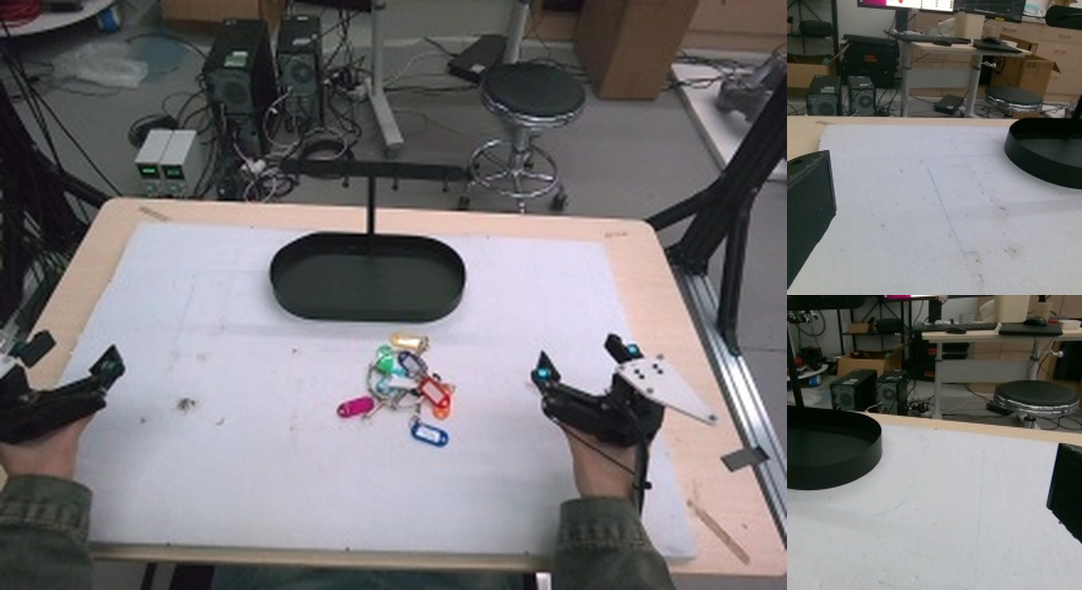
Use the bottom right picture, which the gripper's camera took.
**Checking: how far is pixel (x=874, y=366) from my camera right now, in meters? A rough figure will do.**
The camera is 2.58 meters from pixel (x=874, y=366).

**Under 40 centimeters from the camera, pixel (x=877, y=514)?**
Yes.

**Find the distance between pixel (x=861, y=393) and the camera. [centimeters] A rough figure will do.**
I'd say 174 centimeters.

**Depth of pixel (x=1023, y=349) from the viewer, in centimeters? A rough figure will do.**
Depth: 239 centimeters.

